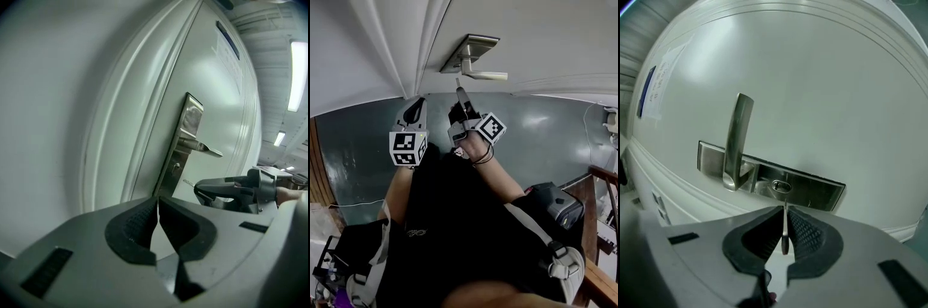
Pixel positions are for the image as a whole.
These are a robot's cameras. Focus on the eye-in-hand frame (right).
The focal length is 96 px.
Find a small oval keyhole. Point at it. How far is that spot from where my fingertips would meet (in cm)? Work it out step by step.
Where the fingertips would meet: at (781, 205), depth ≈ 10.7 cm
Small oval keyhole: at (782, 187), depth ≈ 17.8 cm
Ahead = object depth - fingertip depth = 17.8 - 10.7 = 7.1 cm
Right of the fingertips ≈ -0.2 cm
Down from the fingertips ≈ -0.1 cm
Total distance = √(ahead² + right² + down²) = √(7.1² + (-0.2)² + (-0.1)²) = 7.1 cm
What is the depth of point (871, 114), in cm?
15.6
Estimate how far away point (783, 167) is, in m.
0.180
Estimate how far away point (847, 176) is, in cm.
18.3
